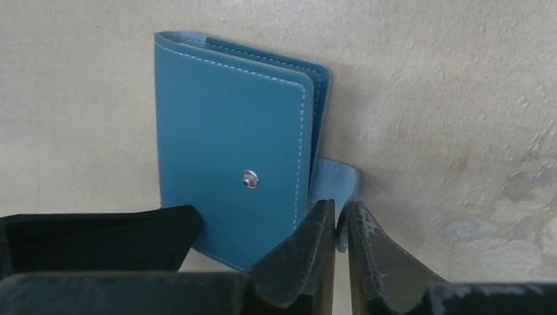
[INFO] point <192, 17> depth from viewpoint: 7.7 in.
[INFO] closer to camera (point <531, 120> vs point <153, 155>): Point <531, 120>.
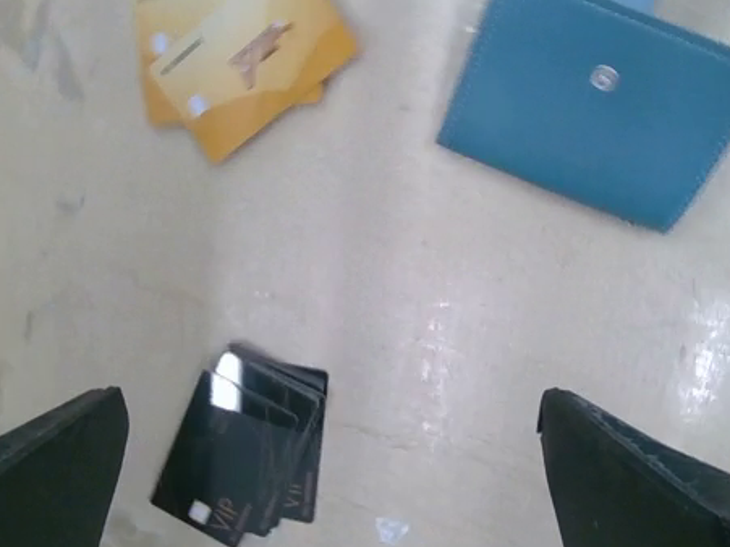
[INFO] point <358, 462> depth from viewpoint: 13.8 in.
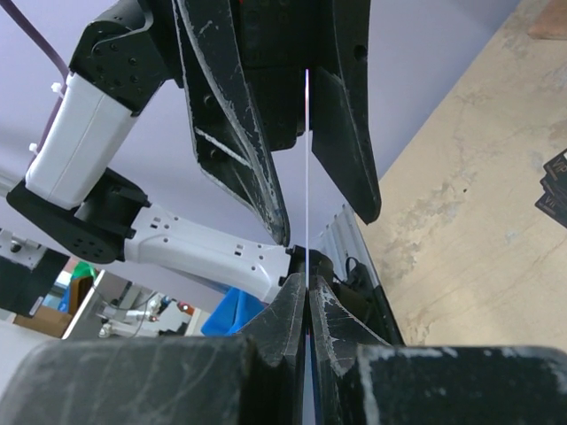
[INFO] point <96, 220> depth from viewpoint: 17.4 in.
